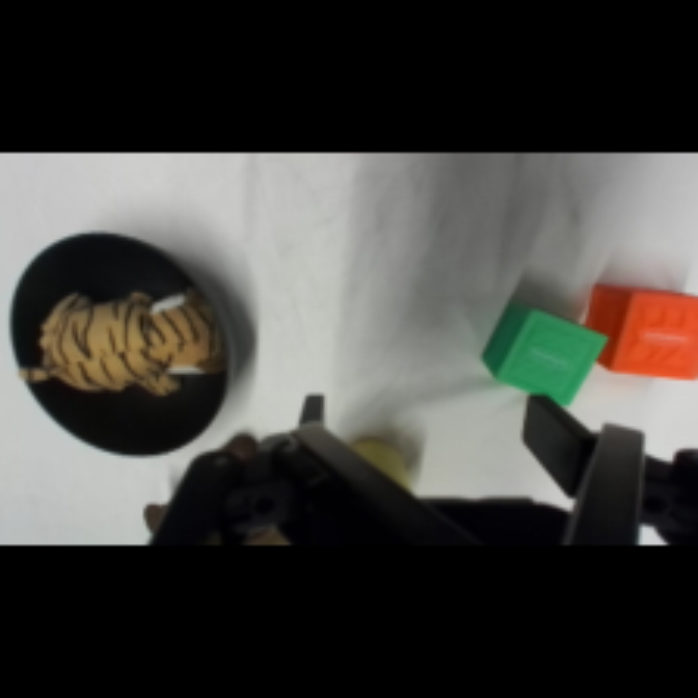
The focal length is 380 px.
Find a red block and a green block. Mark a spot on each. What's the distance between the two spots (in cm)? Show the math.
Red block: at (646, 331), depth ~ 25.6 cm
Green block: at (540, 353), depth ~ 26.4 cm
Difference across the image ~ 7.0 cm
Depth difference = 26.4 - 25.6 = 0.8 cm
Straight-line distance = sqrt(difference across the image**2 + depth difference**2) = sqrt(7.0**2 + 0.8**2) = 7.0 cm
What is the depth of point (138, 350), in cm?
28.2
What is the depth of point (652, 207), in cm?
27.8
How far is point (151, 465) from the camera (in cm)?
38.3
